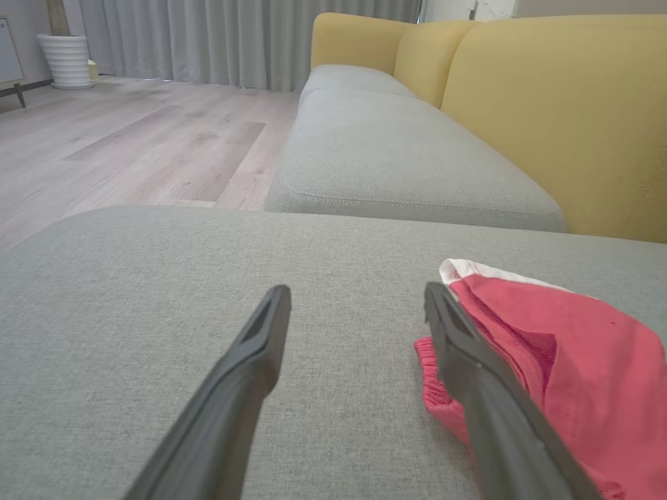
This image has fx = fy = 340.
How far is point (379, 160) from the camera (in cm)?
65.0
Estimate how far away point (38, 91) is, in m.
2.400
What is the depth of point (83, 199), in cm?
113.5
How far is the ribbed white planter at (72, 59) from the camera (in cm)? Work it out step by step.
Actual span ~ 28.5 cm
Edge pixels: (48, 63), (88, 57)
Span in the image = sqrt((88 - 48)**2 + (63 - 57)**2) = 40 px
Depth = focal length * actual span / span in the image = 340 * 28.5 / 40 = 242.2 cm
